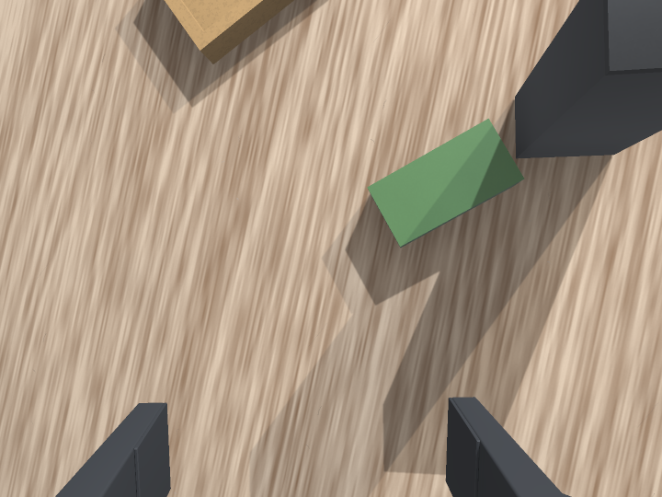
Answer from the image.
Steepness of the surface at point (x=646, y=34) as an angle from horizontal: 0 degrees
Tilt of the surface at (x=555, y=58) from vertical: 0 degrees
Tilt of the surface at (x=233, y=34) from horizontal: 90 degrees
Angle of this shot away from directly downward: 9 degrees
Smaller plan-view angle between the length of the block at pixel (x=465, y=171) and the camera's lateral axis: 29 degrees
